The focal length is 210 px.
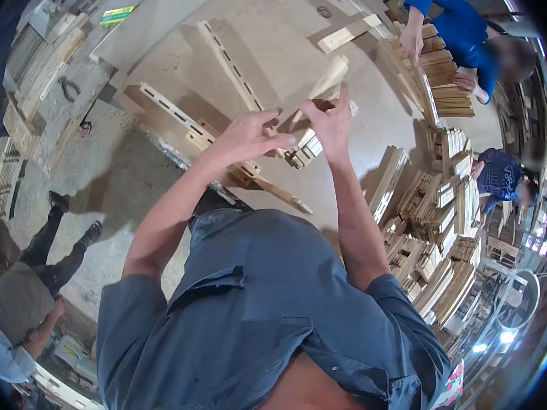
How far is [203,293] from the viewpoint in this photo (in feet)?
0.74

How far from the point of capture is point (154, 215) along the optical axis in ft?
0.96

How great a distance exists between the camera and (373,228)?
35.6 centimetres

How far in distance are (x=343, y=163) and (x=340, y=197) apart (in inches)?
2.70

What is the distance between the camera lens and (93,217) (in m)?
1.02

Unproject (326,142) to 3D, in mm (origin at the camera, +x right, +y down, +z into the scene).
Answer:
(96, -111, 360)

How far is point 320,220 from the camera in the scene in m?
0.64

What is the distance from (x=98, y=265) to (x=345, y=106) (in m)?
1.70

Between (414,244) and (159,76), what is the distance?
0.91 metres

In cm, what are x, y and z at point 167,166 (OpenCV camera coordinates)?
(-65.8, -24.1, 117.5)

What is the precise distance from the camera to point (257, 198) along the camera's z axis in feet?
1.86

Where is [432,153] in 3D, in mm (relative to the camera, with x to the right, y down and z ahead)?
(732, -225, 736)

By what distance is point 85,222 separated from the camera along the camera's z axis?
98.9 centimetres

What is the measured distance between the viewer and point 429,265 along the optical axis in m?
0.52

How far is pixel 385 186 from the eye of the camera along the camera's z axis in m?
0.66

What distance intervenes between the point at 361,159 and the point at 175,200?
1.851 feet
